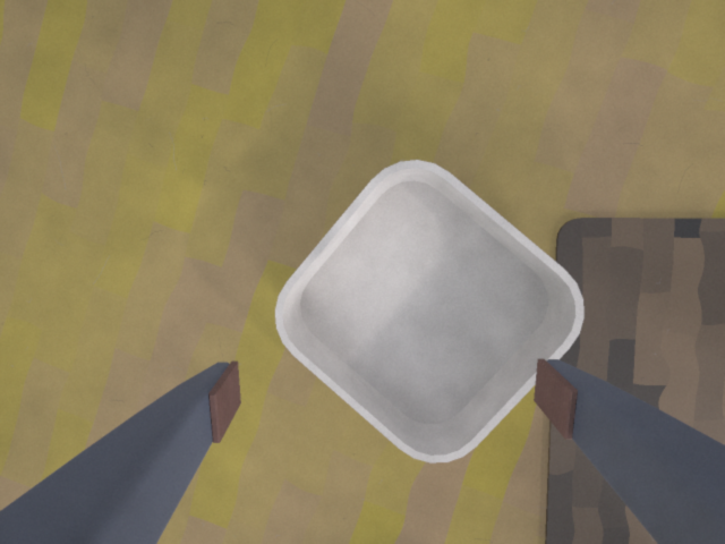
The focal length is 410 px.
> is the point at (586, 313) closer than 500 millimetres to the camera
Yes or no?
yes
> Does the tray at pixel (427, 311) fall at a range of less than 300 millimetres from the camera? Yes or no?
yes
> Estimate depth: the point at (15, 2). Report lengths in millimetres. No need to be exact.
243
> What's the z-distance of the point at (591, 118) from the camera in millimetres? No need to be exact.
215
